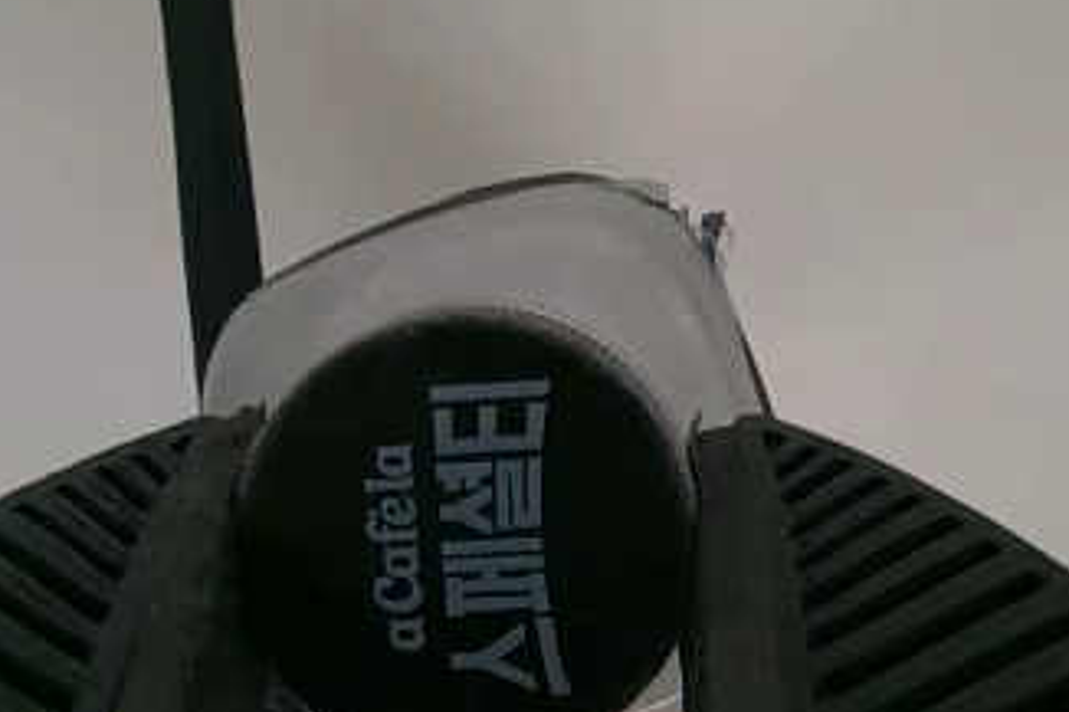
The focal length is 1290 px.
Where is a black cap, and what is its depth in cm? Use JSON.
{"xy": [463, 516], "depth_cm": 10.6}
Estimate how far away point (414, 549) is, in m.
0.106
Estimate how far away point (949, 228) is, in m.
0.349
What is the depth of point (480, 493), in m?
0.105
